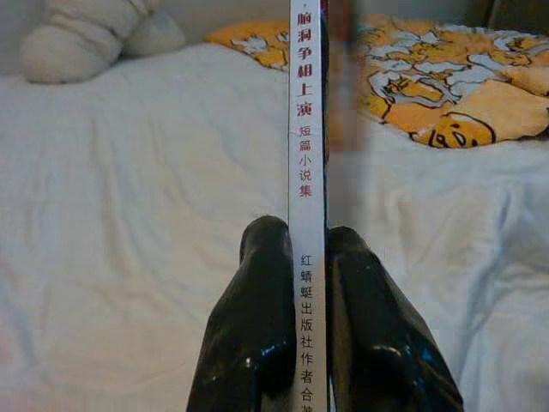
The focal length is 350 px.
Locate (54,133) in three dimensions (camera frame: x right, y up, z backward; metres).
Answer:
(-0.398, 0.132, -0.621)

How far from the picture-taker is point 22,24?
0.950 m

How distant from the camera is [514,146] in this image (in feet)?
1.677

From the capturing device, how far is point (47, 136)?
609 mm

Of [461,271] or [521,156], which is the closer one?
[461,271]

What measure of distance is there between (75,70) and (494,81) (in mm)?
923

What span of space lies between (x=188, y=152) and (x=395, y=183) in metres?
0.311

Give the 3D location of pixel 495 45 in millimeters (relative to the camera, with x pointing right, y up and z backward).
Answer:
(592, 439, -940)

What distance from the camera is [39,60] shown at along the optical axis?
83.5cm

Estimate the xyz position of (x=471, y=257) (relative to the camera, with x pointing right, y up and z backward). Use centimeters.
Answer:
(16.8, -4.4, -30.0)

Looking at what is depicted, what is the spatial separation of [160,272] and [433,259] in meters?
0.266

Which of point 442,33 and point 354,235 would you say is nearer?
point 354,235

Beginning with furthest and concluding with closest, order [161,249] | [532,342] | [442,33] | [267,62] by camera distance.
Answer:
[442,33] → [267,62] → [161,249] → [532,342]

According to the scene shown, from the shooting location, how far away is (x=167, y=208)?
0.433 metres

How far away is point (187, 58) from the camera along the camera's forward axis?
974 mm

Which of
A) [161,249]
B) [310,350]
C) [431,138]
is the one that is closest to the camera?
[310,350]

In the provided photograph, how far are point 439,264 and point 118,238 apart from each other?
0.335 metres

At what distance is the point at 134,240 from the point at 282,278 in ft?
1.166

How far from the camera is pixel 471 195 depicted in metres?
0.341

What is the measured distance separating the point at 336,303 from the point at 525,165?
1.706 feet

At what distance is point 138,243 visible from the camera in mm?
383

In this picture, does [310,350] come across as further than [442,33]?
No

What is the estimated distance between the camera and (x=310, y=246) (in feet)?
0.270
